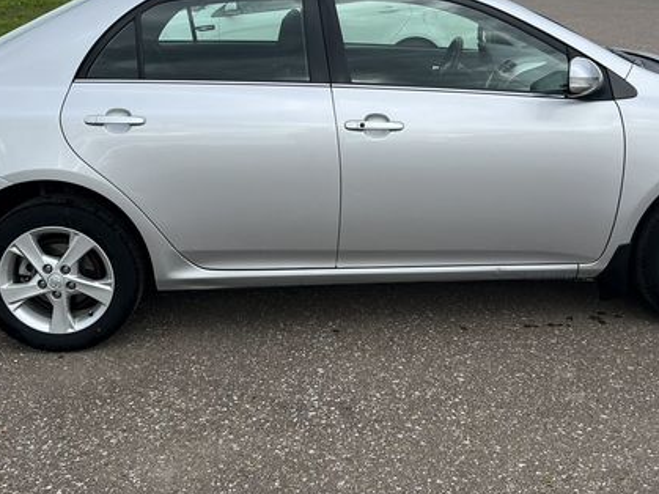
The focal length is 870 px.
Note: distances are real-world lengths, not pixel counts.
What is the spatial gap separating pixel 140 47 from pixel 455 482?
2169mm

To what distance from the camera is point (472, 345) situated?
3.85 m

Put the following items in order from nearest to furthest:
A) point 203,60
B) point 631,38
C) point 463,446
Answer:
point 463,446
point 203,60
point 631,38

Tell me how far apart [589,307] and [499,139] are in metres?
1.10

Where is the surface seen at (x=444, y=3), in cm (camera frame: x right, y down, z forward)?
(51, -108, 379)

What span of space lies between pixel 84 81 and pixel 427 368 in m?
1.87

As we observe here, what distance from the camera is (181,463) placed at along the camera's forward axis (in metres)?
3.08

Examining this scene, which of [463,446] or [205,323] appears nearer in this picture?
[463,446]

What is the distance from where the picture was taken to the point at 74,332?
382 centimetres

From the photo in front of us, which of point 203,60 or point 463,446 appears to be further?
point 203,60

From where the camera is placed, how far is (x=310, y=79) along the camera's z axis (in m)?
3.66

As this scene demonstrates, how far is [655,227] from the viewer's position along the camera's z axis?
3783mm

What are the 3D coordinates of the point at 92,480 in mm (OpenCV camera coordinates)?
(-795, 779, 3003)

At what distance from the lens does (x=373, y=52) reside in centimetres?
374

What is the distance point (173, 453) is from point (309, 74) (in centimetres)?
162

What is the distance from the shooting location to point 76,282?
3741 millimetres

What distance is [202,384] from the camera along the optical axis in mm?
3591

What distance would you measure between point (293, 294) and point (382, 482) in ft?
5.43

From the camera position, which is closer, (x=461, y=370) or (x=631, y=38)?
(x=461, y=370)

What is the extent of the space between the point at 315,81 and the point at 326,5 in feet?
1.20

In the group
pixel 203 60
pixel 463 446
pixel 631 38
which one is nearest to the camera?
pixel 463 446

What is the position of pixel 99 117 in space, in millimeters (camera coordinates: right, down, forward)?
(-945, -535, 3568)

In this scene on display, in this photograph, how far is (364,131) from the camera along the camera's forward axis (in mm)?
3577
